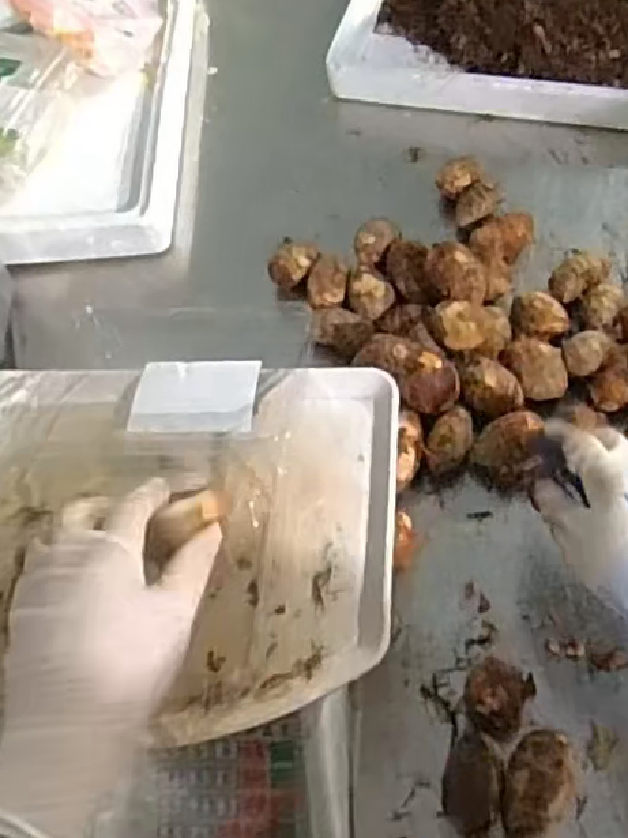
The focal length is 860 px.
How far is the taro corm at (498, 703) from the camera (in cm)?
55.4
